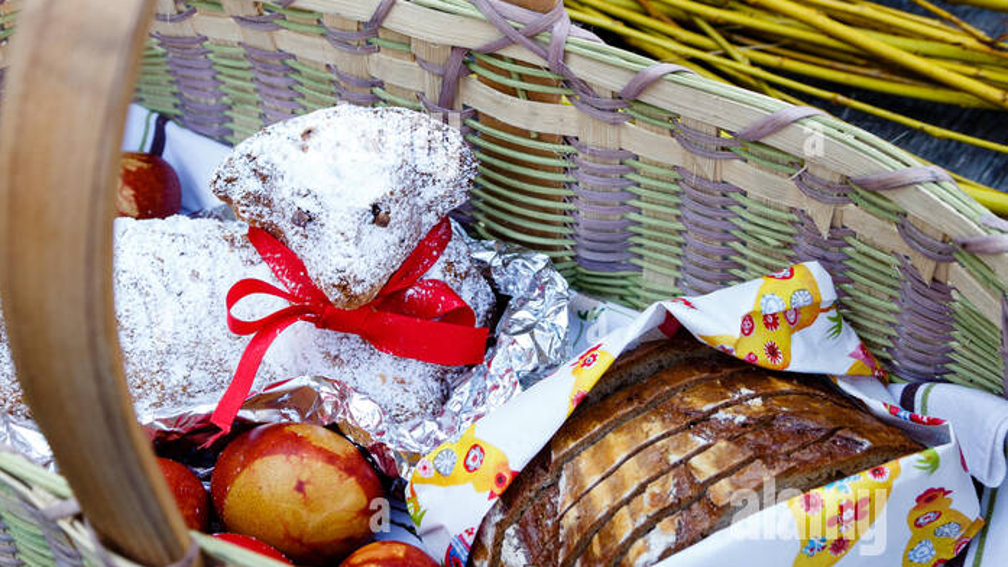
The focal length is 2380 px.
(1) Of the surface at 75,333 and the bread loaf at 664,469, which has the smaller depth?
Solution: the surface at 75,333
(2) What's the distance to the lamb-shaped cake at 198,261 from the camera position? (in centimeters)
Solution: 89 centimeters
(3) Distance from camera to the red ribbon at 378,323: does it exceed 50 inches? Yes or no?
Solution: no
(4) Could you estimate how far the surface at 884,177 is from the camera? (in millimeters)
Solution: 809 millimeters
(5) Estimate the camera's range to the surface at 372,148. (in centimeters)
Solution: 86 centimeters
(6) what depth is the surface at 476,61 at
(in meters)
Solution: 0.91 meters
